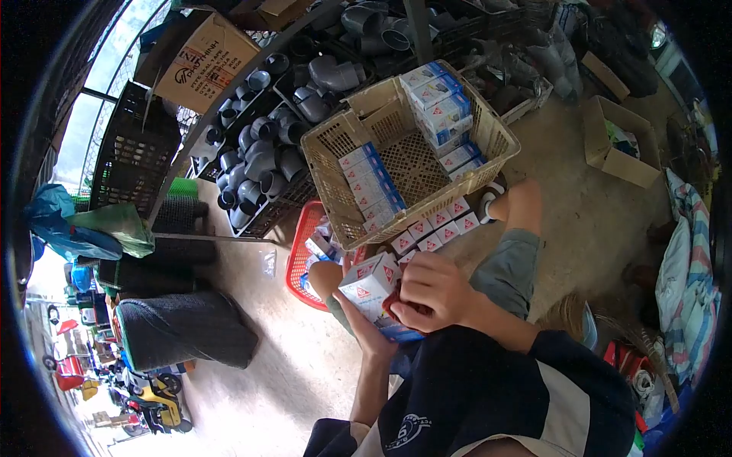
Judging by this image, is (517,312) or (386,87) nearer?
(517,312)

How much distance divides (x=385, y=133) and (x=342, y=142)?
0.153 m

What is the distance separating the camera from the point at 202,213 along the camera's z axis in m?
1.552

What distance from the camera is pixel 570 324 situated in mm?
718

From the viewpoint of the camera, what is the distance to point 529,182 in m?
0.497

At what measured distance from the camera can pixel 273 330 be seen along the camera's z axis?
4.179 ft

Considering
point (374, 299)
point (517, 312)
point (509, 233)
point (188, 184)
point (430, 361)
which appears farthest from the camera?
point (188, 184)

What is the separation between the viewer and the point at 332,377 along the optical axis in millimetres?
1115

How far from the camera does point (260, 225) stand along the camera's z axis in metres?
1.079

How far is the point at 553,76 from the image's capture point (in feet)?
2.175

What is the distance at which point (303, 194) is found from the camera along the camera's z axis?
100.9cm

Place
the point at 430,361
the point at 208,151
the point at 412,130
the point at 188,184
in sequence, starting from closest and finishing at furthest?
the point at 430,361, the point at 208,151, the point at 412,130, the point at 188,184

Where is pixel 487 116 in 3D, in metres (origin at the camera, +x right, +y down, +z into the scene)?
(0.292, -0.293, 0.482)

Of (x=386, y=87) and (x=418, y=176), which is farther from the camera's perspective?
(x=418, y=176)

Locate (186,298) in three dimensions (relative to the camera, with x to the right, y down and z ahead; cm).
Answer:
(-115.5, 41.1, 108.9)

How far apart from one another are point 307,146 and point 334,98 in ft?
1.329

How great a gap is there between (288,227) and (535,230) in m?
1.150

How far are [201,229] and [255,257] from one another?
729mm

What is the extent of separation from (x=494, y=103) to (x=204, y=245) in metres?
1.889

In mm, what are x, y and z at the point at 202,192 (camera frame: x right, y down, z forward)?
(-1386, -337, 1542)

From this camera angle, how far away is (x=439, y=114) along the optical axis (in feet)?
1.657

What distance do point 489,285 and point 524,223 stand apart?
17.1 cm

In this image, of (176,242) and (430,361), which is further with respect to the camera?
(176,242)
